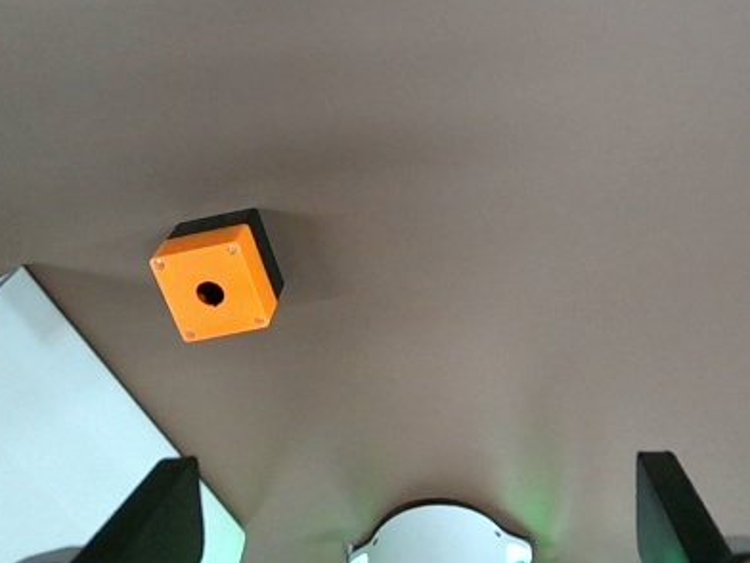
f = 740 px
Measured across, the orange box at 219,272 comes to 89 millimeters.
